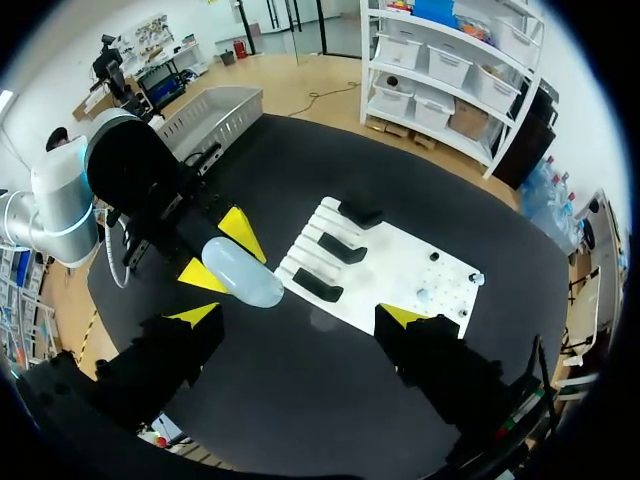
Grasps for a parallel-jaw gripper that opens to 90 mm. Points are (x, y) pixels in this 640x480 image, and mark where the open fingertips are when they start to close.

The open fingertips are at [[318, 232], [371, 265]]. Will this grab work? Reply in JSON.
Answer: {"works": true}

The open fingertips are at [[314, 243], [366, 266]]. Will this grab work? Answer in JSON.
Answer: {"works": true}

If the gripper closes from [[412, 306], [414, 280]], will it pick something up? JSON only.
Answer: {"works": false, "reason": "slips"}

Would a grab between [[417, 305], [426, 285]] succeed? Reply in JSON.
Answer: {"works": true}

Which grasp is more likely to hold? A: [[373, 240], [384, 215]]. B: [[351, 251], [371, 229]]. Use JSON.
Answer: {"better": "A", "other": "finger_hits_object"}

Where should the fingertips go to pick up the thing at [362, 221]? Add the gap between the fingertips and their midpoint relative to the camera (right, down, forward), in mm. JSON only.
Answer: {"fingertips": [[352, 232], [364, 207]], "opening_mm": 46, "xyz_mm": [76, -21, 308]}

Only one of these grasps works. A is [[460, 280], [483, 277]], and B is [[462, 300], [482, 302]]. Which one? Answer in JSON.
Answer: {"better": "A", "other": "misses"}

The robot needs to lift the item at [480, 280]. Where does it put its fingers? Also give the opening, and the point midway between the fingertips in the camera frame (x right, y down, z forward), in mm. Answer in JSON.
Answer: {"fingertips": [[470, 261], [475, 301]], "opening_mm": 63, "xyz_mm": [252, 72, 243]}

